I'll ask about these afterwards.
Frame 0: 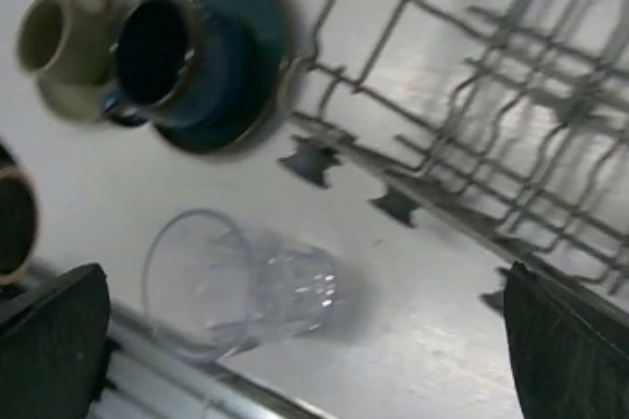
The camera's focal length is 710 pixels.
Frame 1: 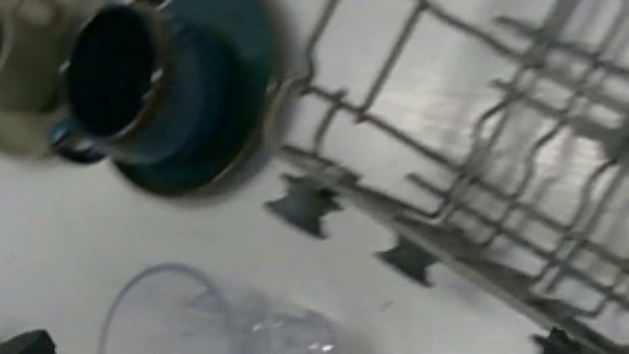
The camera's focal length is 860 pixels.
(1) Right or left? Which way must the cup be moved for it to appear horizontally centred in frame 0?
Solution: Right
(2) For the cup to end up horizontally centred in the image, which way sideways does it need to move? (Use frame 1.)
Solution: Right
